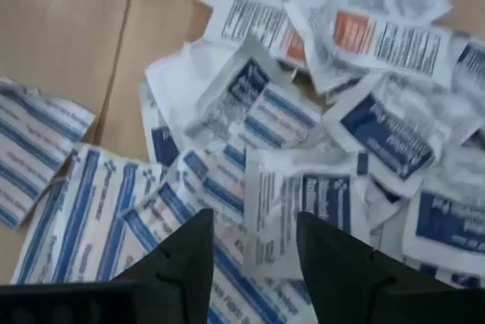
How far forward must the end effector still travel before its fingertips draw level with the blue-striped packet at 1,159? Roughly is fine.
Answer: 4 cm.
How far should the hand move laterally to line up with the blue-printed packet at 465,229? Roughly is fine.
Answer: Probably 8 cm right.
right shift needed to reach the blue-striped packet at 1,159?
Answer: No
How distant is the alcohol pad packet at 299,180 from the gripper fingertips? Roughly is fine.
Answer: Estimated at 3 cm.
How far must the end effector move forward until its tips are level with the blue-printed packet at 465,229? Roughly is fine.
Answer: 1 cm from the fingertips.
